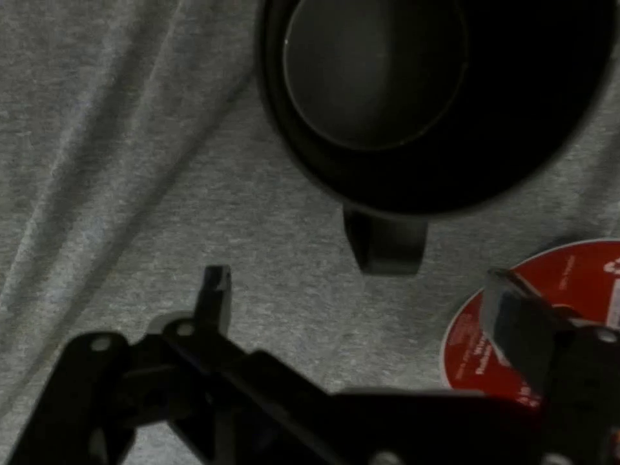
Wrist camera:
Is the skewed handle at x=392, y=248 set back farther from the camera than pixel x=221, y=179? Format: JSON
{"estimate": false}

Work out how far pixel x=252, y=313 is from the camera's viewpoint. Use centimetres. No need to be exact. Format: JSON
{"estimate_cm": 24}

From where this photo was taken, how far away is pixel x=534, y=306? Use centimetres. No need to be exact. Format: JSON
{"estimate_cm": 14}

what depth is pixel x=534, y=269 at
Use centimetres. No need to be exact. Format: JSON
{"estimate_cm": 23}

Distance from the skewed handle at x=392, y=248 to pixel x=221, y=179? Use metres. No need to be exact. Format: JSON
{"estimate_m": 0.10}

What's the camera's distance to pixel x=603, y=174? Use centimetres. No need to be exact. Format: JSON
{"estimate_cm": 23}

